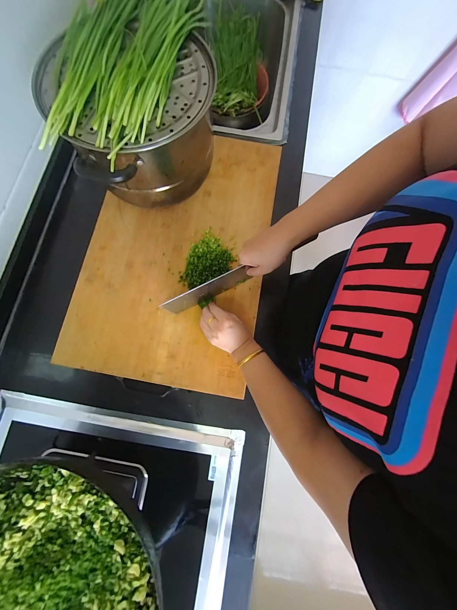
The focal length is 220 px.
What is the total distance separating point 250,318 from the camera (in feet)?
1.49

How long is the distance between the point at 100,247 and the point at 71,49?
12.65 inches

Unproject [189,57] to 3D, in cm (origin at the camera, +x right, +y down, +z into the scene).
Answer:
(-6.5, -41.3, 36.5)

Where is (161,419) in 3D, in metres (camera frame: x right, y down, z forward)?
(-0.132, 0.226, 0.431)

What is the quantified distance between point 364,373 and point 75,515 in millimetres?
412

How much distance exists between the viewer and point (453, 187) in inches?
6.22

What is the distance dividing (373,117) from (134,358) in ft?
5.30

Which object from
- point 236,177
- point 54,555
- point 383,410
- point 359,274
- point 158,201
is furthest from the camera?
point 236,177

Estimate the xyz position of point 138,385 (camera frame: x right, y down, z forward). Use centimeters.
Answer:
(-17.7, 15.8, 42.9)

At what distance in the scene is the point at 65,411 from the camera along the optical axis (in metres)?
0.43

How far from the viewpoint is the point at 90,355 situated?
1.414ft

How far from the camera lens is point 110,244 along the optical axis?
483 millimetres

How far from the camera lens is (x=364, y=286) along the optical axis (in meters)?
0.19

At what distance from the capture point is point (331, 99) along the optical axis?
1.06 metres

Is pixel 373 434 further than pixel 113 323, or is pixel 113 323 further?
pixel 113 323

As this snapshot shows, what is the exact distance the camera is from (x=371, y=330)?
0.18 meters

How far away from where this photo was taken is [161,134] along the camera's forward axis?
337 mm

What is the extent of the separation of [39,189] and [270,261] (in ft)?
1.73

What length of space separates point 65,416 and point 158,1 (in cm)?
75.0

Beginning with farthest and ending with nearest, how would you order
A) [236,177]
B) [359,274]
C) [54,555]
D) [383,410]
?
[236,177]
[54,555]
[359,274]
[383,410]

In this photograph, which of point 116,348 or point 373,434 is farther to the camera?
point 116,348

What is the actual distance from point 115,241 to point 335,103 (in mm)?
1310

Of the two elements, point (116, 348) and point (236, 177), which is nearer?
point (116, 348)
